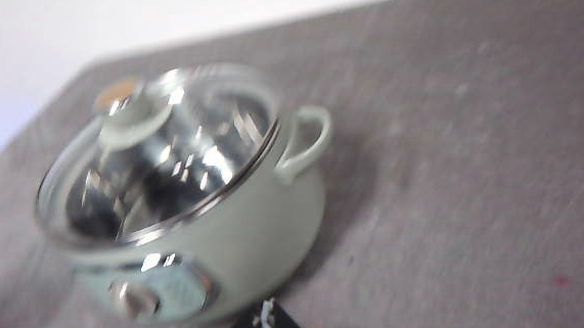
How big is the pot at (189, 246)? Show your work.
True span ≈ 24.0 cm
Edges: (120, 313), (256, 70)
Span in the image = √((256 − 120)² + (313 − 70)²) = 278 px
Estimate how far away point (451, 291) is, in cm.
36.4
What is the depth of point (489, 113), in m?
0.479
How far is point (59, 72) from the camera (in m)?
1.165
